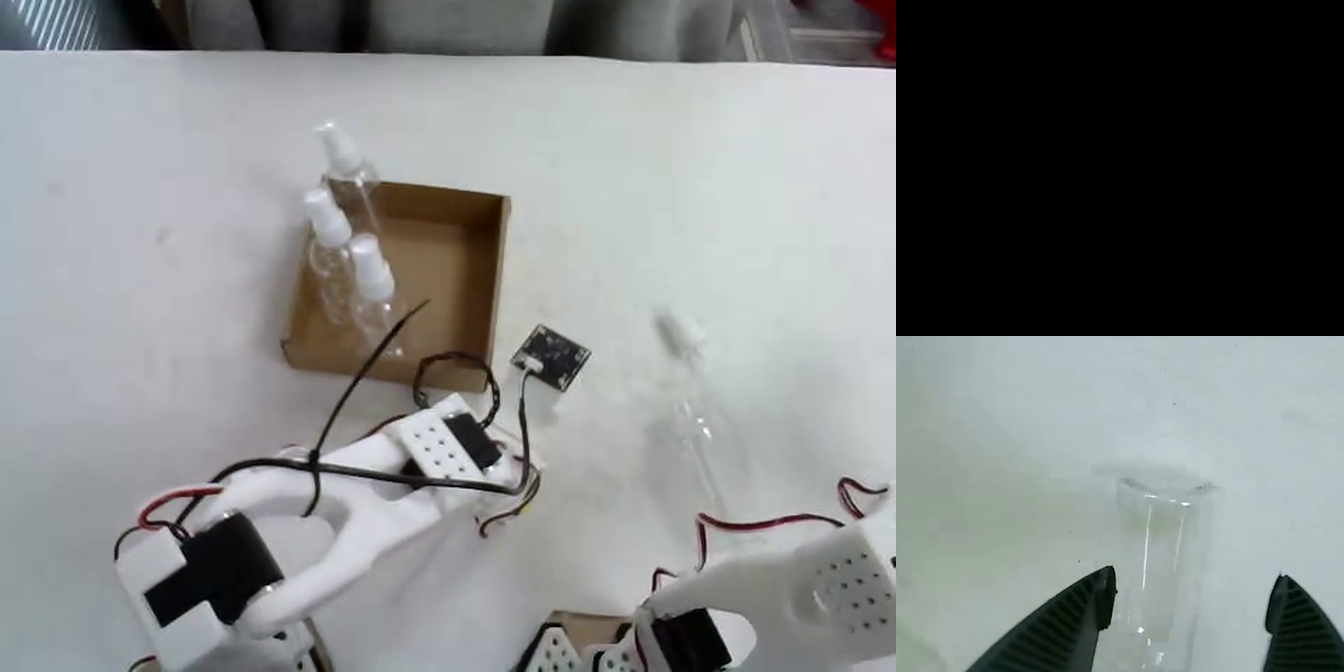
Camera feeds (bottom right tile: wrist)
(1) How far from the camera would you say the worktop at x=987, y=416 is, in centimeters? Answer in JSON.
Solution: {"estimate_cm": 16.2}
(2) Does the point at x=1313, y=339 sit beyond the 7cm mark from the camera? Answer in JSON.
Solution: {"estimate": true}
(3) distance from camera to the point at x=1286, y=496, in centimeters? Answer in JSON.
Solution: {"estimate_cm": 16.3}
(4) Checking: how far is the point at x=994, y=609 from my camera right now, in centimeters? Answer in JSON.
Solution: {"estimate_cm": 19.1}
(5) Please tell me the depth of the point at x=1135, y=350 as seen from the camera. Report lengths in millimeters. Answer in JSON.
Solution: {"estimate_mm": 150}
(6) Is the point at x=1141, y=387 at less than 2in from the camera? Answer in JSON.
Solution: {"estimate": false}
